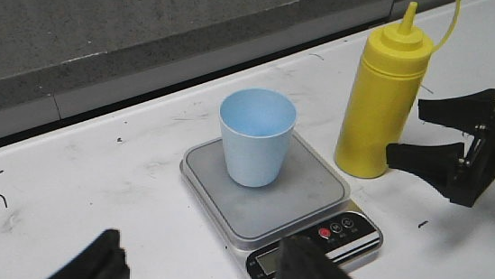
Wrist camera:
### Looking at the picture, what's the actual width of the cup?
64 millimetres

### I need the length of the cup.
99 millimetres

